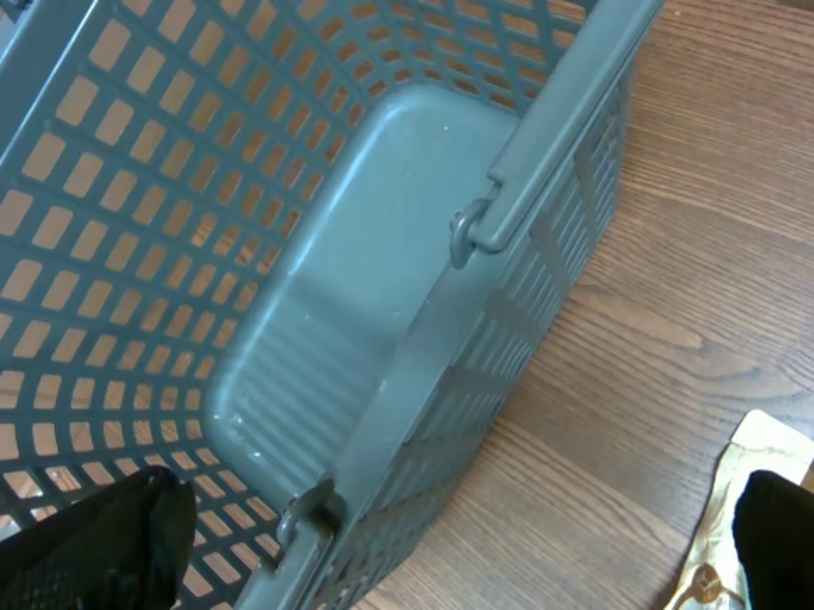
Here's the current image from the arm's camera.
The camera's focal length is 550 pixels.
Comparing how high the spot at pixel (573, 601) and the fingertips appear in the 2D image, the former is lower.
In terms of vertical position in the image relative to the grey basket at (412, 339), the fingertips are further down.
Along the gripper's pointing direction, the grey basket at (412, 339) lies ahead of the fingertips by 7 cm.
